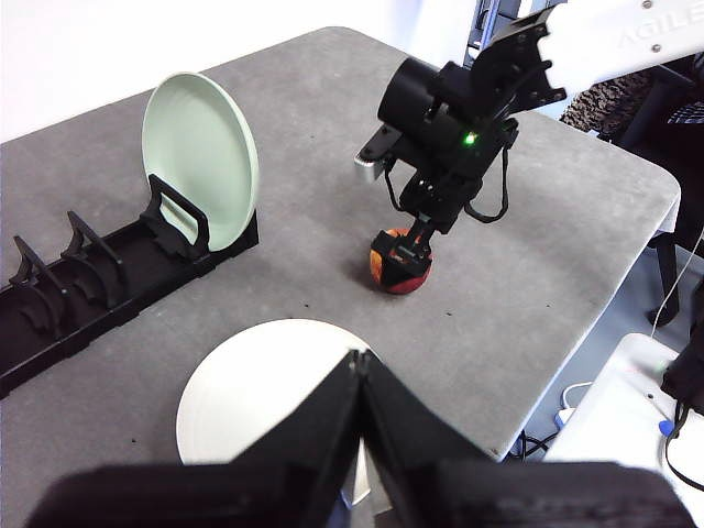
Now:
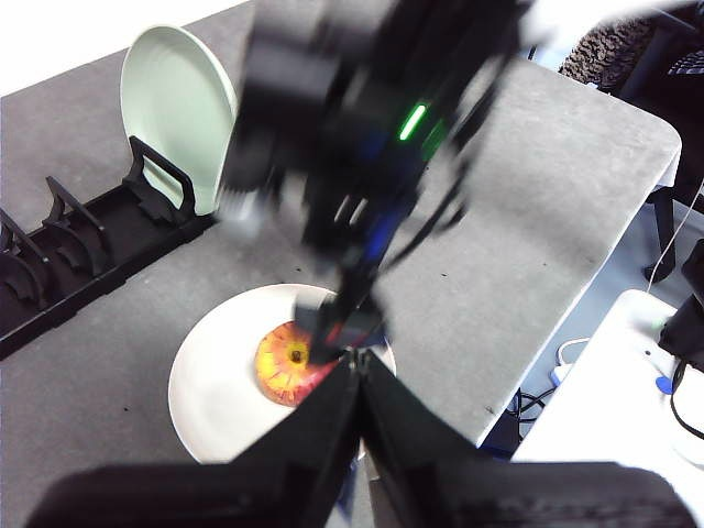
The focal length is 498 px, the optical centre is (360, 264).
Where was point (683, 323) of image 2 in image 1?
[684, 367]
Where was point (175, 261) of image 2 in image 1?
[187, 295]
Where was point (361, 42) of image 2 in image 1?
moved
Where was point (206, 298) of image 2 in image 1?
[216, 332]
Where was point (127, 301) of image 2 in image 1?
[138, 333]
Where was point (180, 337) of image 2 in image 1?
[190, 369]
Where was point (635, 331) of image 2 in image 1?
[638, 375]
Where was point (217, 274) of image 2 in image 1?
[227, 308]
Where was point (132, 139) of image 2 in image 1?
[151, 177]
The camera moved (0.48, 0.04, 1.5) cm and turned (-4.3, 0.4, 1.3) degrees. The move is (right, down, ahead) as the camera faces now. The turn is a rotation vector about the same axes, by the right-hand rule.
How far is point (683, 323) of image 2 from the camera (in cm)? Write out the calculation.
Match in image 1: (684, 367)
Lens distortion: small
Without the rotation = (684, 367) rotated by (4.3, -0.4, -1.3) degrees = (677, 321)
Shift in x = 677 - 683 = -6 px, too small to triangulate
Depth by eye ~ 49.2 cm
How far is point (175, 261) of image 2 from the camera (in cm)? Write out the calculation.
Match in image 1: (187, 295)
Lens distortion: small
Without the rotation = (187, 295) rotated by (4.3, -0.4, -1.3) degrees = (184, 262)
Shift in x = 184 - 175 = 9 px, too small to triangulate
Depth by eye ~ 55.3 cm
